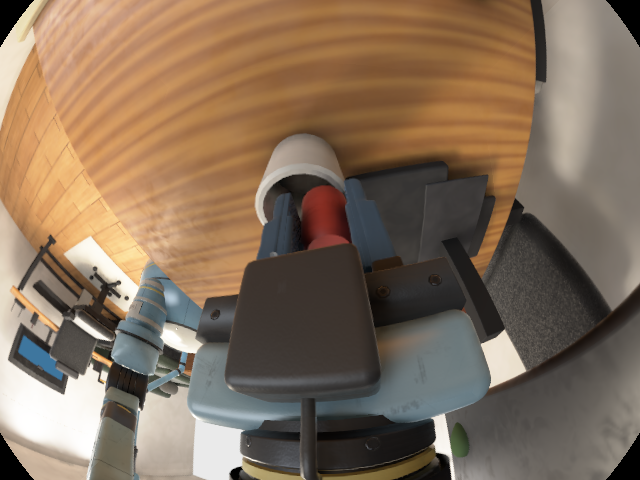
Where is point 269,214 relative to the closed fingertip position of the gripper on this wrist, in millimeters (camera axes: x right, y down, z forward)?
(-46, 3, 42)

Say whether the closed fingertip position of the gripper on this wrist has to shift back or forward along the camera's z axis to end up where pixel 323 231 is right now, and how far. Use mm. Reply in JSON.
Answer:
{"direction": "back", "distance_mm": 22}

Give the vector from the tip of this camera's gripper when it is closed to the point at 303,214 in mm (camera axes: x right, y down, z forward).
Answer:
(-13, 8, 2)

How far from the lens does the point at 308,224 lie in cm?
14.2

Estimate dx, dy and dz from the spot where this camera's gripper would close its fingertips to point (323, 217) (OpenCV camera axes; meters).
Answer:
(0.001, 0.012, -0.017)

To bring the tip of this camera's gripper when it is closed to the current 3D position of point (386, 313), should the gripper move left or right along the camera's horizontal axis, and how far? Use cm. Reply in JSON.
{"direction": "right", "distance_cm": 1.9}

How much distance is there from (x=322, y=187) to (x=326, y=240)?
0.050 metres

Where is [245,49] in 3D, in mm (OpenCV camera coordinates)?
(-71, -181, 152)

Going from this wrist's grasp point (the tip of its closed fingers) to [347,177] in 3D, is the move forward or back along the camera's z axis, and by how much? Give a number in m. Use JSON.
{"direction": "forward", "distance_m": 0.095}

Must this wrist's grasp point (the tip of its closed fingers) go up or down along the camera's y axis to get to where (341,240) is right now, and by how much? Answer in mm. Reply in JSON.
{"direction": "down", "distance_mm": 26}

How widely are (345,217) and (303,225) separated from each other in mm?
28

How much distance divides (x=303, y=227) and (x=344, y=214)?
0.094ft

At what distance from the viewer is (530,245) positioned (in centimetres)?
47.7

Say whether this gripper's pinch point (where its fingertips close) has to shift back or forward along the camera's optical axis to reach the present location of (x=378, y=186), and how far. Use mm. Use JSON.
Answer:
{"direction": "forward", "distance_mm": 90}

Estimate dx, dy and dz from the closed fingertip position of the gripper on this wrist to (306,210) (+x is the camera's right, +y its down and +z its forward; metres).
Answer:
(-0.010, 0.005, 0.000)

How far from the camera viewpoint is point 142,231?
0.294 meters

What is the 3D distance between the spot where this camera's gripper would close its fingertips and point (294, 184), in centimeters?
11.0

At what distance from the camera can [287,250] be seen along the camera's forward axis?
0.357 ft

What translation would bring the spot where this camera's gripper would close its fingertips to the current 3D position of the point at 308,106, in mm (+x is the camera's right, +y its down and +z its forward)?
(-13, -109, 44)

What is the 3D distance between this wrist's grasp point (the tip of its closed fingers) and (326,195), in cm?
0.7
